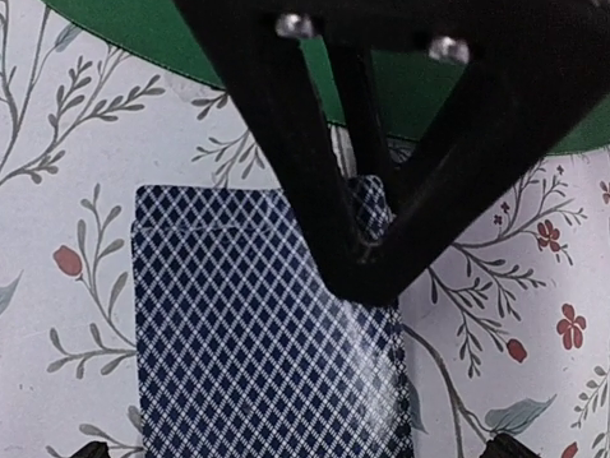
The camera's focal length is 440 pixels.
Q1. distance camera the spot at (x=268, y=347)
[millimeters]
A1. Roughly 96 millimetres from the viewpoint.

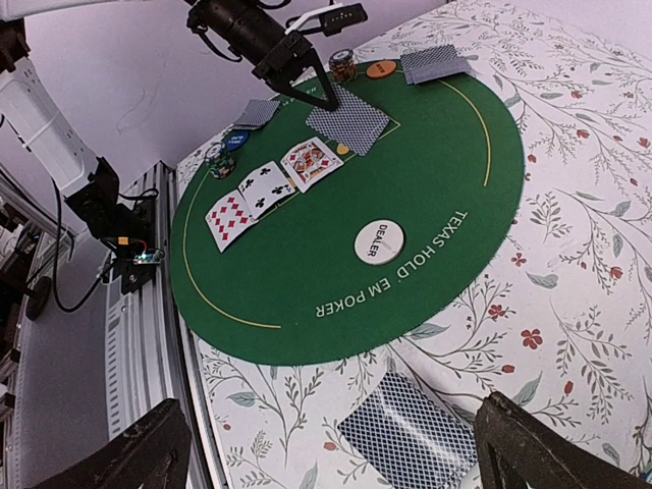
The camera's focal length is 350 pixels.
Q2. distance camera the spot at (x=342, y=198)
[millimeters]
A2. Roughly 374 millimetres from the viewpoint.

